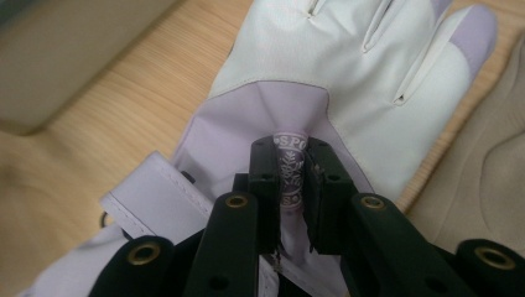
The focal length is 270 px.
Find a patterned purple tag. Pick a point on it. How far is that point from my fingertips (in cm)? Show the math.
Where the fingertips would meet: pixel (283, 168), depth ≈ 11.2 cm
Patterned purple tag: pixel (290, 141), depth ≈ 9.5 cm
Forward = object depth - fingertip depth = 9.5 - 11.2 = -1.7 cm
Right of the fingertips ≈ 0.1 cm
Down from the fingertips ≈ -1.1 cm
Total distance = √(forward² + right² + down²) = √((-1.7)² + 0.1² + (-1.1)²) = 2.0 cm
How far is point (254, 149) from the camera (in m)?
0.093
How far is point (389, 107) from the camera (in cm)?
11.4
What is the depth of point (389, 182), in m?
0.122
